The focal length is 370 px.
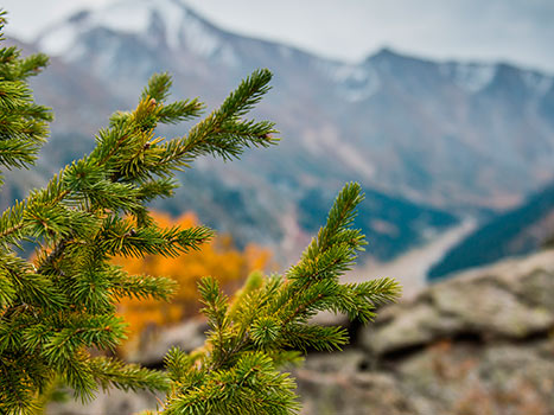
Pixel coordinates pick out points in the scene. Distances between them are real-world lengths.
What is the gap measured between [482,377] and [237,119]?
10788 millimetres

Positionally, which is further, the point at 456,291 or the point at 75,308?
the point at 456,291

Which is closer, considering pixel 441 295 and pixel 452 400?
pixel 452 400

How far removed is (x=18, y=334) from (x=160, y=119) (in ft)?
2.81

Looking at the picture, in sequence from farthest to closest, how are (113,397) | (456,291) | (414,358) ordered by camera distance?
(456,291) > (414,358) > (113,397)

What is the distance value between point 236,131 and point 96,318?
0.73 meters

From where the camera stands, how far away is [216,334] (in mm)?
1324

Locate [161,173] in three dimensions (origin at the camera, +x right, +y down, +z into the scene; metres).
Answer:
(-0.42, -0.12, 1.38)

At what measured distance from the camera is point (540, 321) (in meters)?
10.8

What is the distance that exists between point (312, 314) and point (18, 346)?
91cm

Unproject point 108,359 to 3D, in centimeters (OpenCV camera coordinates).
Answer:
(-69, 63, 158)

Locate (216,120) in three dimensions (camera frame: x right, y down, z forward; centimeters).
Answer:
(-21, -31, 134)

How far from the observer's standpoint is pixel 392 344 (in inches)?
429

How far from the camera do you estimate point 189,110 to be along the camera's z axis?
159cm

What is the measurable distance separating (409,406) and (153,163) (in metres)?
8.34

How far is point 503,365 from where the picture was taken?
381 inches

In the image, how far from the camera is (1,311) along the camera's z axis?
120 cm

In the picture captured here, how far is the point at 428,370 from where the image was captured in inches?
394

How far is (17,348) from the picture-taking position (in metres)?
1.19

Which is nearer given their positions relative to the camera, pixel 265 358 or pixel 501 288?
pixel 265 358

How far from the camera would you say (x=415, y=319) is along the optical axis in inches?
464

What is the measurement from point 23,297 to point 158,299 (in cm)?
46

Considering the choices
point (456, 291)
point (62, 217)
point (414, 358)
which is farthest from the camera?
point (456, 291)
